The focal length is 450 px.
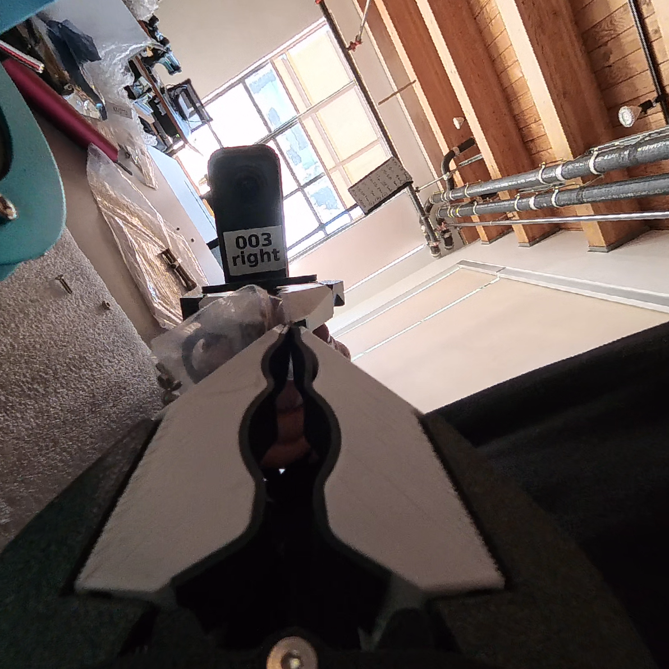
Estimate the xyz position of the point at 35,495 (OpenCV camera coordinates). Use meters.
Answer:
(-0.102, 0.056, 0.141)

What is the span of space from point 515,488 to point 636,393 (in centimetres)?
20.8

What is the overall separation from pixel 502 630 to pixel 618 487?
17.5 cm

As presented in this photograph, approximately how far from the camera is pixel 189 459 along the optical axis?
0.264ft

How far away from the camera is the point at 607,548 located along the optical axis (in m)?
0.173

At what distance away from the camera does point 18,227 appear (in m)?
0.090

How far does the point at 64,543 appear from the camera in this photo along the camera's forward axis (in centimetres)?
6.3

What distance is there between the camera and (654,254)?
324.8 cm

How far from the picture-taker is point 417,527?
0.232ft

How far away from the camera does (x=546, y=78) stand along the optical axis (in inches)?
134.58

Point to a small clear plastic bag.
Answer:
(209, 347)

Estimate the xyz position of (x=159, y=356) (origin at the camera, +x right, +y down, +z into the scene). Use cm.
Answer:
(-6.5, 0.9, 16.0)

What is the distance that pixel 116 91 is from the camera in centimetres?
50.4
